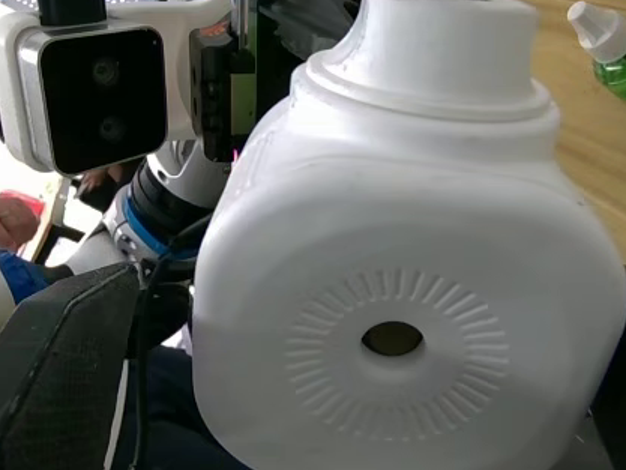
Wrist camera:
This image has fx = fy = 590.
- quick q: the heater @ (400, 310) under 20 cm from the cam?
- yes
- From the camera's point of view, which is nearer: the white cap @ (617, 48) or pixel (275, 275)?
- Pixel (275, 275), it seems.
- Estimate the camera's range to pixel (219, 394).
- Its depth is about 8.7 cm.
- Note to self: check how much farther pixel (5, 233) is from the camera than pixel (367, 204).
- 81.4 cm behind.
